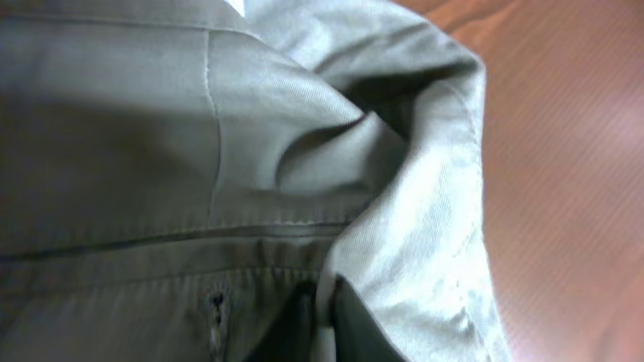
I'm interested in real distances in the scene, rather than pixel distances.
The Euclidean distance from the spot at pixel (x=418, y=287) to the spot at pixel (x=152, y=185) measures 119 mm.
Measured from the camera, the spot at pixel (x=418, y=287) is 139 mm away.
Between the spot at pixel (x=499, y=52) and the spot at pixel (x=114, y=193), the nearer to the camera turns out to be the spot at pixel (x=114, y=193).
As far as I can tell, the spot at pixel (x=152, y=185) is 134 mm from the camera.
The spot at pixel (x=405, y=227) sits 135 mm from the camera.
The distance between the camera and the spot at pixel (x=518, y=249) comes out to 177 mm.
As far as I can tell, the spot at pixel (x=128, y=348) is 124 mm from the camera.
